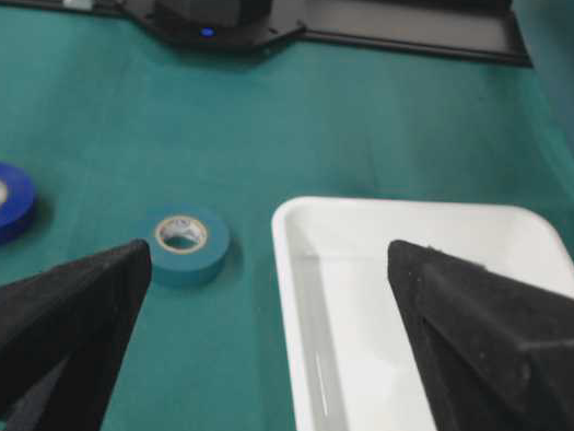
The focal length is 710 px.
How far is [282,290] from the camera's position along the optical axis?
0.454 m

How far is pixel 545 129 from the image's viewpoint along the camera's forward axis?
0.710 meters

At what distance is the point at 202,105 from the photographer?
2.113ft

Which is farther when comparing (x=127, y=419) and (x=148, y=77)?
(x=148, y=77)

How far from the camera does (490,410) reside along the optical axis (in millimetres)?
120

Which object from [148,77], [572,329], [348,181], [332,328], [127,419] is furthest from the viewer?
[148,77]

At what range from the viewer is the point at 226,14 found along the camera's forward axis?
690 millimetres

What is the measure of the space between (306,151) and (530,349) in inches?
21.17

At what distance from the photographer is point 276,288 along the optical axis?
1.650ft

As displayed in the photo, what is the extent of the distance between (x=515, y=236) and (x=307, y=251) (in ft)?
0.538

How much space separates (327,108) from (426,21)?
0.230 metres

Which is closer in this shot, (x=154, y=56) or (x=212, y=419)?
(x=212, y=419)

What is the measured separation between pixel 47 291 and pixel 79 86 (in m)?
0.557

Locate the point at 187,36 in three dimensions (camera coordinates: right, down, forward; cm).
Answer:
(-9.5, -17.0, 67.8)

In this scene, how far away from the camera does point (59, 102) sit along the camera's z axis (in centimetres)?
61.3

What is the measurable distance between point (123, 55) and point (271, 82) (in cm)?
14.4

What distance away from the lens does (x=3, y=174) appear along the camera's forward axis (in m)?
0.517

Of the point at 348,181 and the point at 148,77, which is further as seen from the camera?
the point at 148,77

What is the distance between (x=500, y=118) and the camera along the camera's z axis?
710 millimetres

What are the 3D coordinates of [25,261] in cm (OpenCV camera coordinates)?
(-17.9, 3.2, 48.3)

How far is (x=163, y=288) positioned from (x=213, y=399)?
9.2cm

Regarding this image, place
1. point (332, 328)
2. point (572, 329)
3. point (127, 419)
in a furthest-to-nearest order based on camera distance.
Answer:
point (332, 328), point (127, 419), point (572, 329)

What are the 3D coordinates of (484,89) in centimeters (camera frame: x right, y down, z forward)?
(20.7, -13.2, 74.7)
